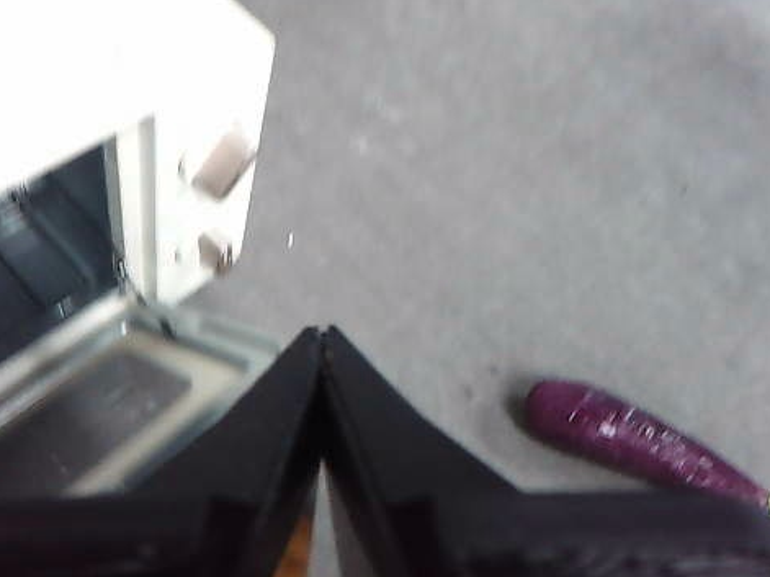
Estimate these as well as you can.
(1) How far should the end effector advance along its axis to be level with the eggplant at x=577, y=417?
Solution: About 27 centimetres.
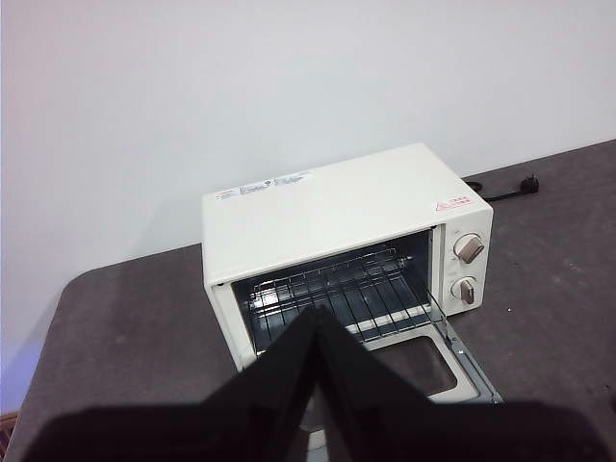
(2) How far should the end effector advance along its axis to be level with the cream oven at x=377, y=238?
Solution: About 38 centimetres.
